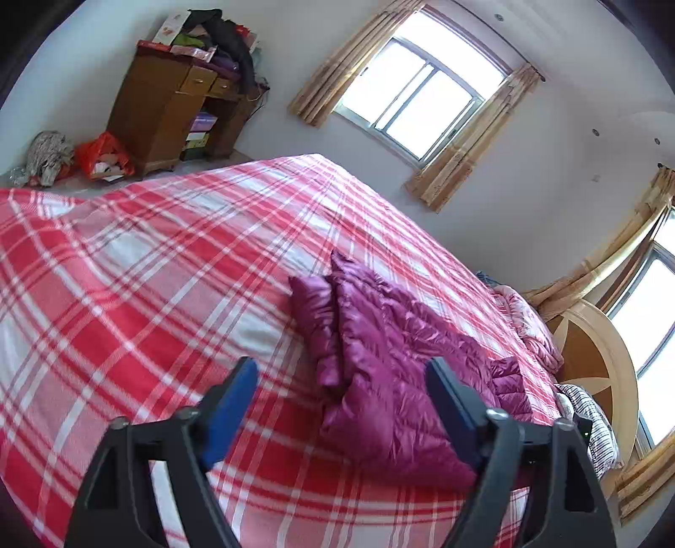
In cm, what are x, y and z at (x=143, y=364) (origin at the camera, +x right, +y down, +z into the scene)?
(-15.1, 5.9, 15.0)

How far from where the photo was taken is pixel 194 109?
3.362 ft

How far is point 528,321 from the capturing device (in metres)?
1.144

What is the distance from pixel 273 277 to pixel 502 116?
7.877ft

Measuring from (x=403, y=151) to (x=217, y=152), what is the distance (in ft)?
5.003

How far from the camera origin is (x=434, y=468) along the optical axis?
18.2cm

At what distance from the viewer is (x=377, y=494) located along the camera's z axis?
0.565 feet

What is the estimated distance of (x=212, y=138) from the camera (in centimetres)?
155.3

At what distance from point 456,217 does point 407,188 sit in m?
0.525

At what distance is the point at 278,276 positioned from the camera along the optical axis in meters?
0.341

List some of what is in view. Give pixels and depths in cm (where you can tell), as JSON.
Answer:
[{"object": "red bag", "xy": [103, 154]}, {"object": "puffy purple jacket", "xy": [391, 349]}, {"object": "curtained window", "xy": [414, 104]}, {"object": "rounded headboard", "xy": [591, 357]}, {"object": "wooden dresser", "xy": [169, 110], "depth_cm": 90.6}, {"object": "red plaid bed", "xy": [147, 273]}]

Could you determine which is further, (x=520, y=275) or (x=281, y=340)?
(x=520, y=275)

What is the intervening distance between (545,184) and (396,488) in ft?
9.025

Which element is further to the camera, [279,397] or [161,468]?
[279,397]

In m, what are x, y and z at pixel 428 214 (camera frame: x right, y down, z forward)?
(0.784, -0.659, 2.142)

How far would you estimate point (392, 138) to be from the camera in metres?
1.927

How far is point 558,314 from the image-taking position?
54.35 inches
